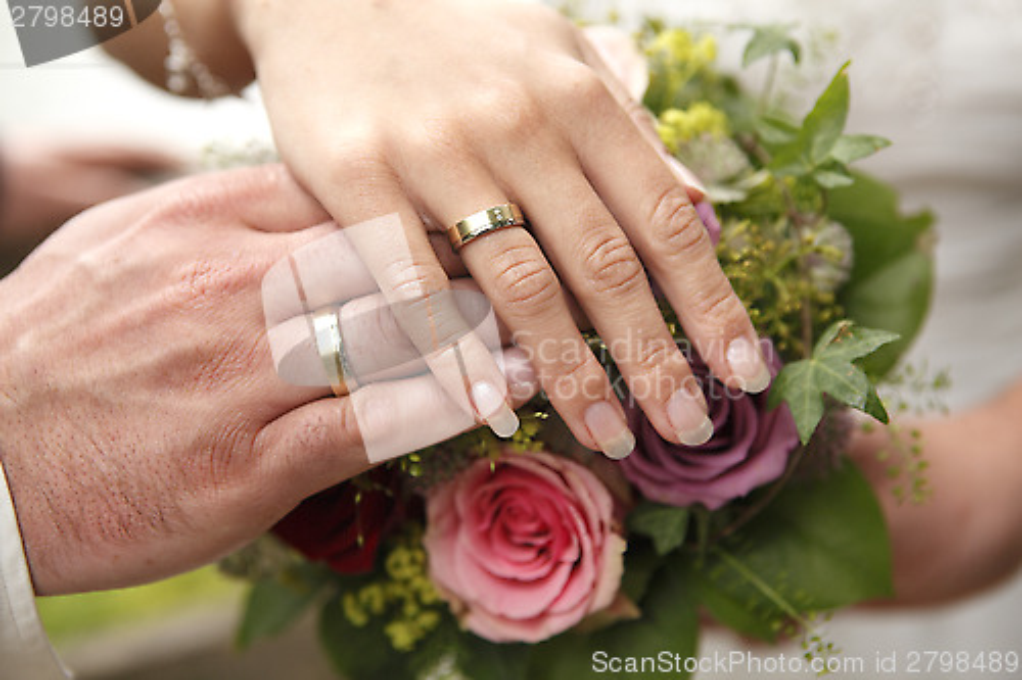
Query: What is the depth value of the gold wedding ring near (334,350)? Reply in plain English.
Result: Its depth is about 0.251 m.
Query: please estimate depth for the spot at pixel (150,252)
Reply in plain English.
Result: About 0.269 m.
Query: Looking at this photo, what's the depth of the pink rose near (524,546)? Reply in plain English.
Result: Approximately 0.272 m.
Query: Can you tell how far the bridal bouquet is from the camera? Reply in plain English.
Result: It's roughly 0.270 m from the lens.
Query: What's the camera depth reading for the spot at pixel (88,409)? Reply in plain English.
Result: About 0.258 m from the camera.
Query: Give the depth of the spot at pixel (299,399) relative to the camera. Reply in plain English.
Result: 0.254 m from the camera.
